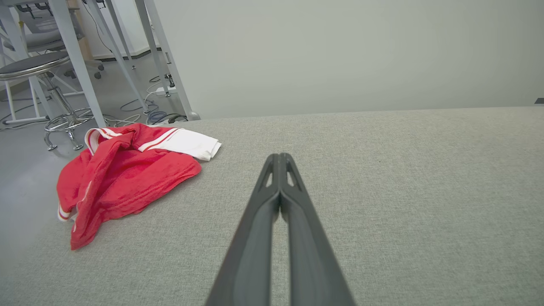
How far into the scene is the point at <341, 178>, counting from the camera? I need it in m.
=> 0.290 m
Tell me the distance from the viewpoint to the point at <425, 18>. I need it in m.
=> 0.508 m
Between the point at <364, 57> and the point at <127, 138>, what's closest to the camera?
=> The point at <127, 138>
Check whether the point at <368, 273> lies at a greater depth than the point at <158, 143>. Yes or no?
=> No
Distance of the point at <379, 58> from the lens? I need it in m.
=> 0.581 m
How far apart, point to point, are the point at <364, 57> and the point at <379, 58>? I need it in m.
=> 0.042 m
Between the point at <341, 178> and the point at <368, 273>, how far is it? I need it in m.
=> 0.120 m
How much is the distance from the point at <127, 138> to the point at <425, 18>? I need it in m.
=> 0.712 m
